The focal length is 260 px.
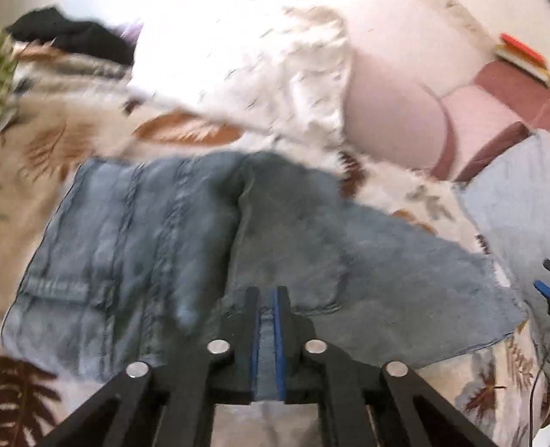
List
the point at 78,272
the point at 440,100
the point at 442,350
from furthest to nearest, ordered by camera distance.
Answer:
the point at 440,100 → the point at 442,350 → the point at 78,272

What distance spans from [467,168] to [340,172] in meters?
0.540

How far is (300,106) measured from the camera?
1.345ft

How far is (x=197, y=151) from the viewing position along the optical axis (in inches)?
12.29

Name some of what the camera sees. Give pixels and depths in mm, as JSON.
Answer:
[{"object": "pants", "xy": [149, 248], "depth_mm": 156}]

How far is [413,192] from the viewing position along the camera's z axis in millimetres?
504

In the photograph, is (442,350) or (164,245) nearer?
(164,245)

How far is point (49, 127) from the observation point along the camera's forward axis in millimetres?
230

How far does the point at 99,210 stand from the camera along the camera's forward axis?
0.159 meters

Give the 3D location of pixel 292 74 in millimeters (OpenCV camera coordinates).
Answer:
(30, -247, 387)

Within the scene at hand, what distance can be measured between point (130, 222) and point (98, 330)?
2.97 inches

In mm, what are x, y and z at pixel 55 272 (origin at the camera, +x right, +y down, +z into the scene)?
(-142, 32, 124)

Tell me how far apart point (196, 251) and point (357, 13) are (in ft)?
2.738

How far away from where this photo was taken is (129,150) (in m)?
0.259

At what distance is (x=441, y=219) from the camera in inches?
18.40

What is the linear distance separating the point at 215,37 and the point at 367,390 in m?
0.463

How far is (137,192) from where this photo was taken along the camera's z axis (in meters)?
0.173

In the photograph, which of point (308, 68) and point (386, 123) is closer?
point (308, 68)
